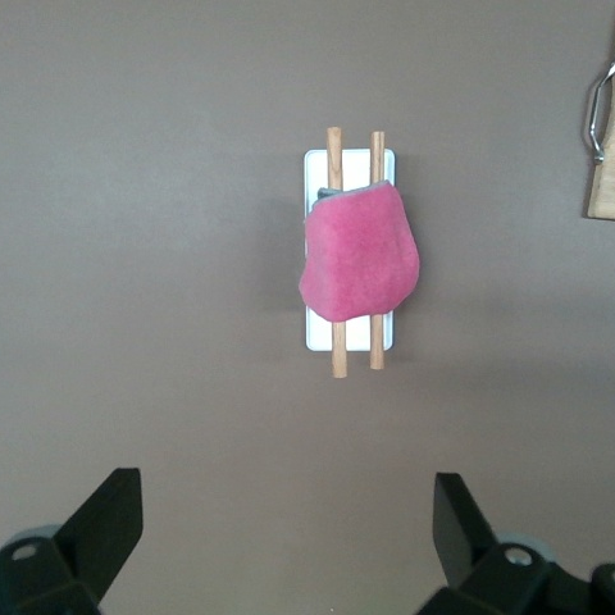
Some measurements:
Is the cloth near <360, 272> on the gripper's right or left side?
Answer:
Right
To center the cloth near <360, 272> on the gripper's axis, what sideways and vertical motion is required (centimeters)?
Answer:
Right: 4.9cm, up: 7.3cm
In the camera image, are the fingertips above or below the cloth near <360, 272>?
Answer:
Below
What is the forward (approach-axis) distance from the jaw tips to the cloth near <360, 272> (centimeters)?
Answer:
~33.1cm
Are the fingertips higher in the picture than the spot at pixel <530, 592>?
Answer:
Yes
